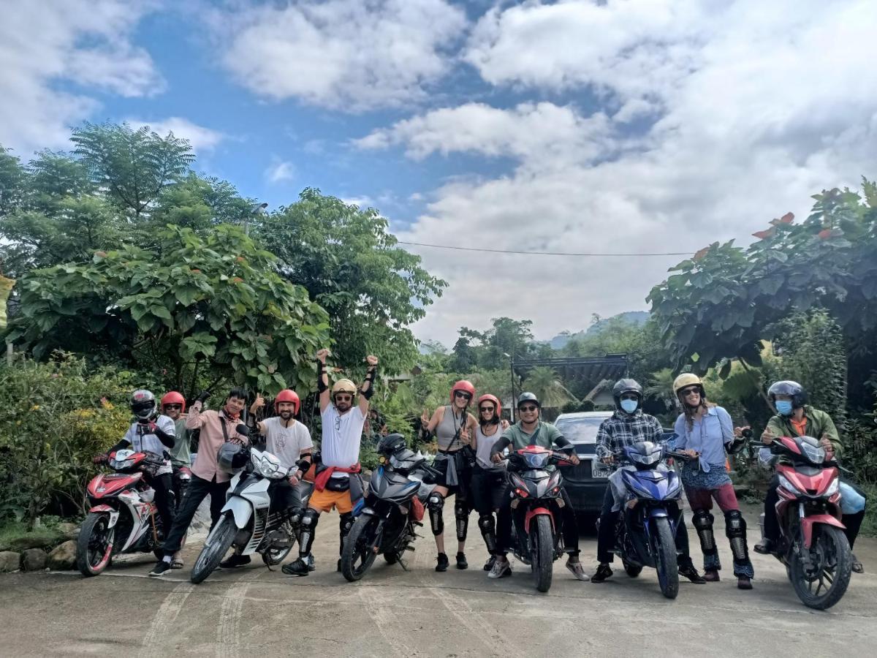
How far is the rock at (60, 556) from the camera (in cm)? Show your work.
Endpoints: (66, 541), (66, 570)
Actual size ≈ 26.6 cm
Apparent size = 570 − 541 = 29 px
Focal length ≈ 650 px
Distance = focal length × actual size / apparent size = 650 × 26.6 / 29 = 596.2 cm
